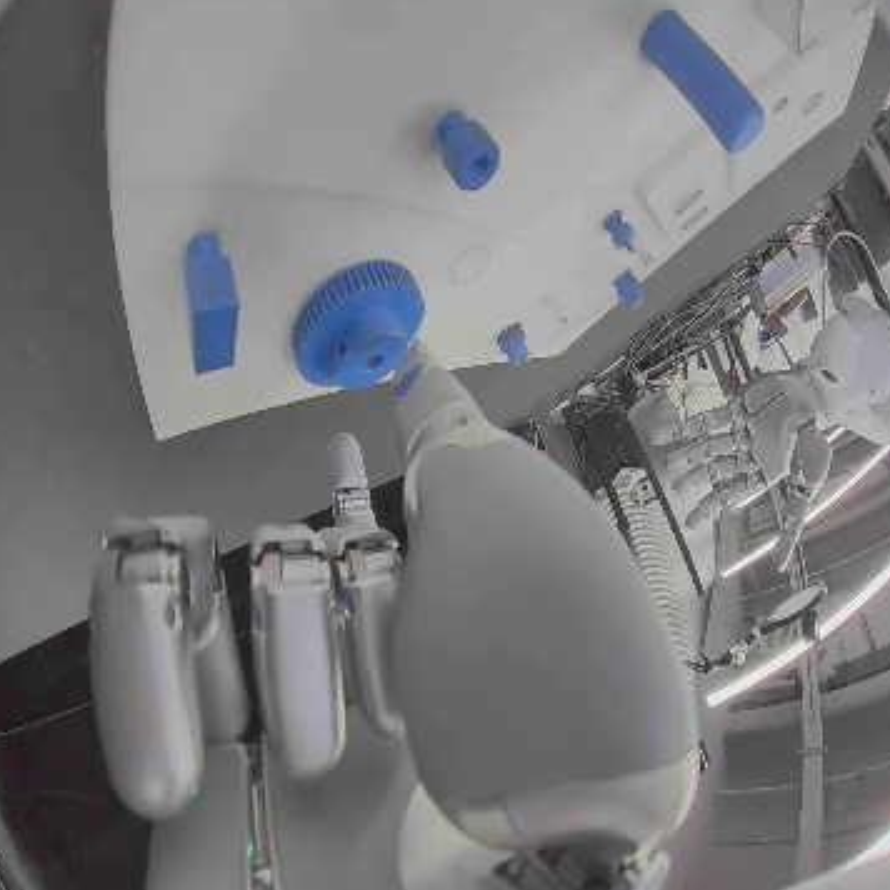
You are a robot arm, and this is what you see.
> To turn away from the small blue block located at <213, 303>, should the wrist camera pan left or right?
right
> To stack the gear on top of the small blue block located at <213, 303>, which way across the picture must the gear be moved, right or left?
left
> To get the gear sharp after focusing on the small blue block located at <213, 303>, would the focus have to move closer in?
no
